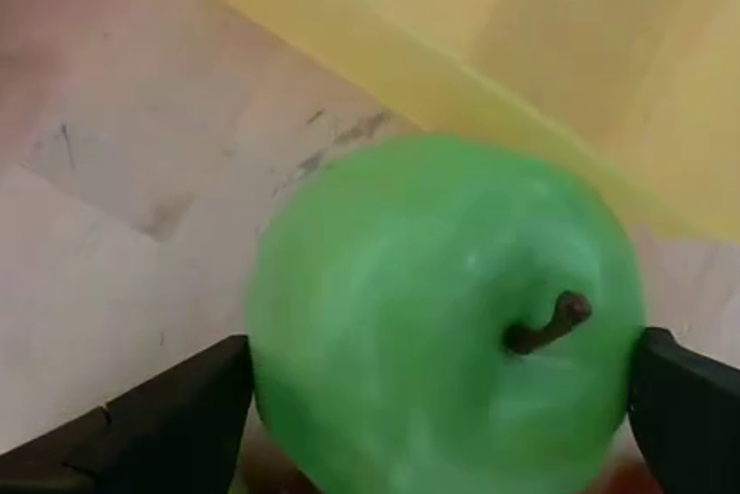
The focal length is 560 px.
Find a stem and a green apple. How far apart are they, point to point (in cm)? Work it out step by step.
Stem: at (525, 338), depth ≈ 8.2 cm
Green apple: at (444, 302), depth ≈ 7.8 cm
Difference in the image plane ≈ 1.4 cm
Depth difference = 8.2 − 7.8 = 0.4 cm
Straight-line distance = √(difference in the image plane² + depth difference²) = √(1.4² + 0.4²) = 1.5 cm
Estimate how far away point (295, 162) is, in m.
0.151
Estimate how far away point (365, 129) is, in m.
0.152
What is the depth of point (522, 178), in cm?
8.7
